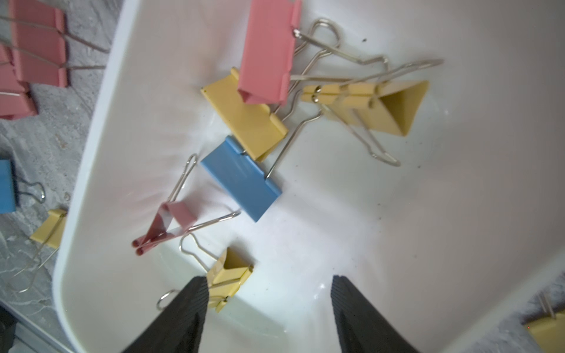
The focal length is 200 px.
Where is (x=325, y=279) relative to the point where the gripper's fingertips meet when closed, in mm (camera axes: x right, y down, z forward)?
(40, 22, 51)

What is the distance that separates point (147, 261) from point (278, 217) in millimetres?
109

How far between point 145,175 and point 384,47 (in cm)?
15.2

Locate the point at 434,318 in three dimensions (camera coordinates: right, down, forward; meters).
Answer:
(0.065, 0.054, 0.079)

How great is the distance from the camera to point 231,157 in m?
0.131

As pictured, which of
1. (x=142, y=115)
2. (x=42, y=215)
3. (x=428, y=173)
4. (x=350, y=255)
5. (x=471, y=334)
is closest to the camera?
(x=471, y=334)

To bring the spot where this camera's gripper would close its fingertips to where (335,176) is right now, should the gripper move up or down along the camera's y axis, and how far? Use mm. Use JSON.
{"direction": "up", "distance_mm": 49}

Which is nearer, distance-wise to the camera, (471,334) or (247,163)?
(471,334)

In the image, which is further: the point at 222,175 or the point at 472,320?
the point at 222,175

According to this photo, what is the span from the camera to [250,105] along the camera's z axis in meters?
0.114

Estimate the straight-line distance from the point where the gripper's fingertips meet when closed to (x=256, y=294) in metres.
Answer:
0.079

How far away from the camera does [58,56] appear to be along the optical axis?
148mm

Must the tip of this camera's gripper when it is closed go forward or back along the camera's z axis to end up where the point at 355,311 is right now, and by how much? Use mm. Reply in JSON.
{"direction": "back", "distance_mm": 22}

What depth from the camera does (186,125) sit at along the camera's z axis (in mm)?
125

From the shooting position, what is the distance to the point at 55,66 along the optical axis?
0.484 feet

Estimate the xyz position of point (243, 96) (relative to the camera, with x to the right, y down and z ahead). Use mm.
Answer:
(-15, -39, 107)

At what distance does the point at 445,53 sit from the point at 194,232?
7.58 inches

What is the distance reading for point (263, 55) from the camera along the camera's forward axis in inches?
3.89

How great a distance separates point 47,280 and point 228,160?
0.847ft

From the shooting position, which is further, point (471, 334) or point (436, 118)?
point (436, 118)

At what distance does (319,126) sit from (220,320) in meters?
0.163

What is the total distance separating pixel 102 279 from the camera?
0.124m

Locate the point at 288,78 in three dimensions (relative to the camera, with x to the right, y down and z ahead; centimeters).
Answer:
(0.9, -4.6, 10.1)

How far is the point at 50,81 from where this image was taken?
5.85 inches

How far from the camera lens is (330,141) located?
12.4 cm

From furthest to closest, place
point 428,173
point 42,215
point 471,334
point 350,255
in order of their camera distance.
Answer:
point 42,215
point 350,255
point 428,173
point 471,334

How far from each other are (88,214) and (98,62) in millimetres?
115
